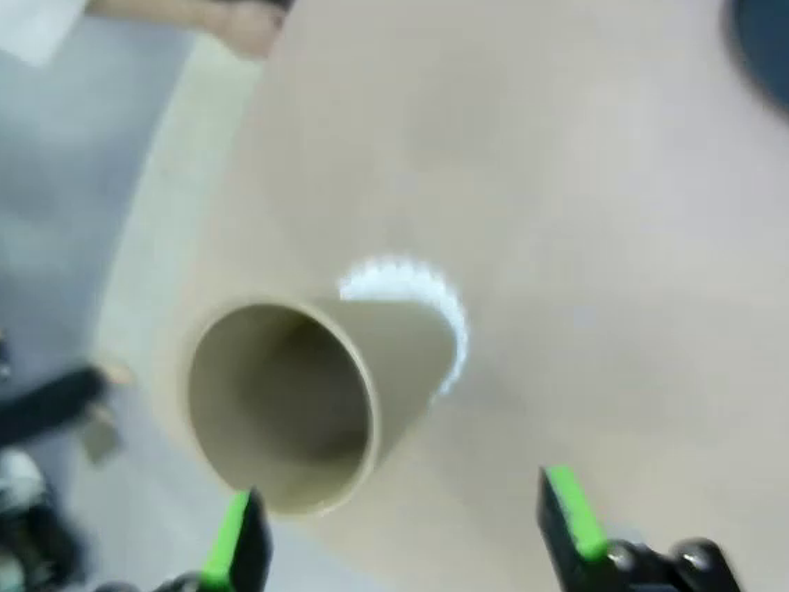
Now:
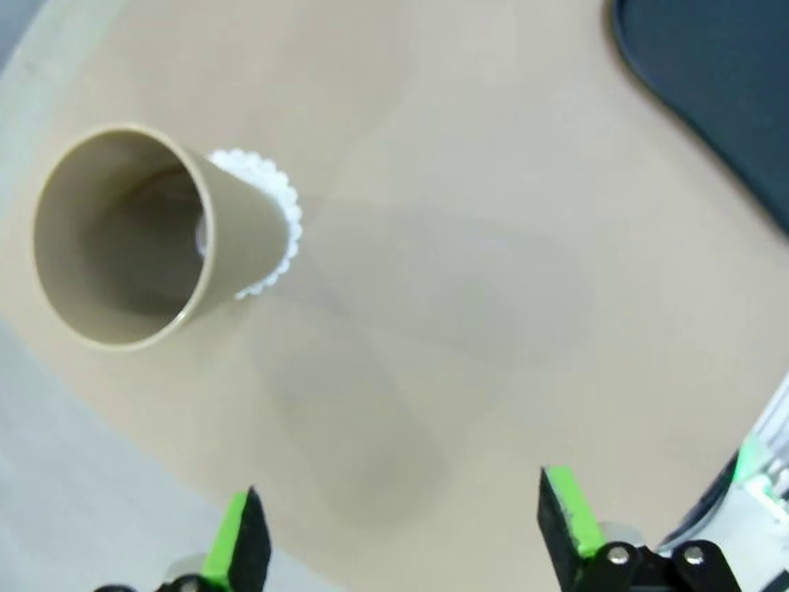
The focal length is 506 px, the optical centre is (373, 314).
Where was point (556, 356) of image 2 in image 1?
[743, 423]
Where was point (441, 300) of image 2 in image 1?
[621, 386]
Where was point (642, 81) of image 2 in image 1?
[780, 100]
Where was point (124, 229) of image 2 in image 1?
[285, 372]
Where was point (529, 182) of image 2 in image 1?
[693, 242]
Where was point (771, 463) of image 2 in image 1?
out of view
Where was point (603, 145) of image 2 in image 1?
[758, 183]
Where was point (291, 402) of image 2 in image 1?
[478, 505]
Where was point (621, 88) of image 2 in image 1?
[762, 113]
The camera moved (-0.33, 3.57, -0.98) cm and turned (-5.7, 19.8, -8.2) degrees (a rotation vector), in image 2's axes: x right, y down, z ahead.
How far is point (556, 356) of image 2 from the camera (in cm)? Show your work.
Match in image 1: (743, 423)
Lens distortion: too large to triangulate
Depth by eye ≈ 32.3 cm
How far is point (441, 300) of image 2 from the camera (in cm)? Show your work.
Match in image 1: (621, 386)
Lens distortion: too large to triangulate
Depth by eye ≈ 32.2 cm
